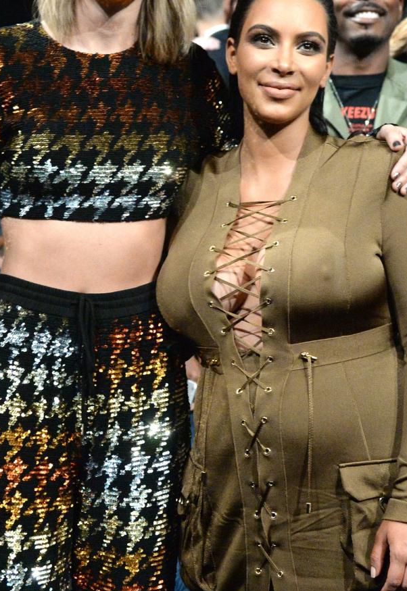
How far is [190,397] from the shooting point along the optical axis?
282 centimetres

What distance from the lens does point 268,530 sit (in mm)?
1702

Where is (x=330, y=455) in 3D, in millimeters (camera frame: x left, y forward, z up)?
(-207, 1655, -261)

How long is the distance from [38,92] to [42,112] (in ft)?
0.13

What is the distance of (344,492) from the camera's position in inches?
65.2

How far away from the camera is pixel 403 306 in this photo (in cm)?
162

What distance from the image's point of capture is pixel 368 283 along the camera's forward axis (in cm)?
163

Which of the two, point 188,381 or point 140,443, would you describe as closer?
point 140,443

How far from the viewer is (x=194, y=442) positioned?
177cm

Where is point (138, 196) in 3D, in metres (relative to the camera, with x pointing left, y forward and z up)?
(0.11, 1.74, 0.17)

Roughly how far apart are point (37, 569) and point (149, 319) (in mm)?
460

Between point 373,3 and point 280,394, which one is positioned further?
point 373,3

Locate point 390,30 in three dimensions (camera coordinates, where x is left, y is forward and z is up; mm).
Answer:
(-558, 2958, 792)

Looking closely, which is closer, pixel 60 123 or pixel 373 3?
pixel 60 123

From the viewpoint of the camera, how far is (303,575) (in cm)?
169

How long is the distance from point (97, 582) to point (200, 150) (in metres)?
0.80

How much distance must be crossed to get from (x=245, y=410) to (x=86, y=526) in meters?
0.34

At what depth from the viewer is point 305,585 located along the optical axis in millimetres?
1688

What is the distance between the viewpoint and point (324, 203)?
1.69m

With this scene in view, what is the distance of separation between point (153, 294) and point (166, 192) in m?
0.18

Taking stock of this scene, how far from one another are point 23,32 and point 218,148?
0.43 meters
